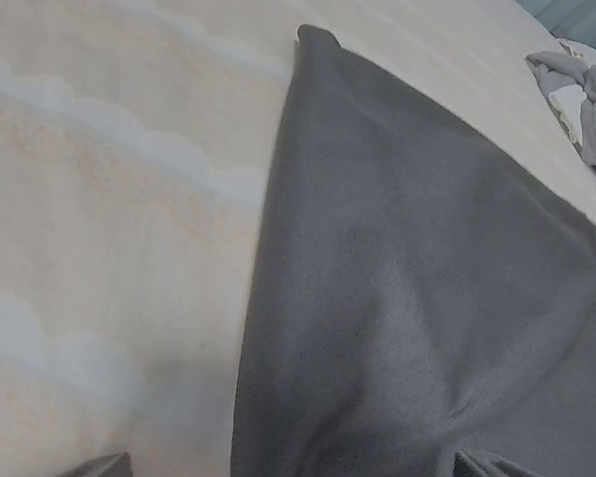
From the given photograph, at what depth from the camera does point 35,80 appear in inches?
4.35

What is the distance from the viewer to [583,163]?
1.384ft

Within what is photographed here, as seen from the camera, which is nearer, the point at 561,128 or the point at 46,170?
the point at 46,170

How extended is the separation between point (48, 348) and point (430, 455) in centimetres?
12.4

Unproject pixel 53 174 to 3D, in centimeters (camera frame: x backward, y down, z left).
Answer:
(-10.0, -2.2, 7.6)

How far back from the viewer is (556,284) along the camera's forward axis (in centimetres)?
18.5

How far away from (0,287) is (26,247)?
0.045ft

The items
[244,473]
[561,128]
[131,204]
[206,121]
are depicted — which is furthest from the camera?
[561,128]

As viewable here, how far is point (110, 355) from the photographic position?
8.6 cm

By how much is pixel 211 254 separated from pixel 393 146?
0.101 metres

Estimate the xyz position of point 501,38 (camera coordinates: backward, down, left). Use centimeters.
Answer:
(-48.6, -31.7, -31.2)

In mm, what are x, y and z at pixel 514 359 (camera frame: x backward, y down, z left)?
(-140, 52, -97)

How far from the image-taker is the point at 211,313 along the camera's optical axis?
105mm

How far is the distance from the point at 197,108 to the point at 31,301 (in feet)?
0.307

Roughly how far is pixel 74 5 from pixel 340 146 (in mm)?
138

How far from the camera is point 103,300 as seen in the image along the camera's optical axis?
9.1cm

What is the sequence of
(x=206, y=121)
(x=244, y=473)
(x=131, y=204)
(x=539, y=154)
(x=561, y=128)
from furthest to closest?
(x=561, y=128) → (x=539, y=154) → (x=206, y=121) → (x=131, y=204) → (x=244, y=473)

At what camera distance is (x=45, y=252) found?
0.293 ft

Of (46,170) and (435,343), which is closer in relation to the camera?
(46,170)

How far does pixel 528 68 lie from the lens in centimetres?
49.4

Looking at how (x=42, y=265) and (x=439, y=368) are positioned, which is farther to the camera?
(x=439, y=368)

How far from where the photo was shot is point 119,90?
0.125 meters

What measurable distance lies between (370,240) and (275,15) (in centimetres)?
15.4
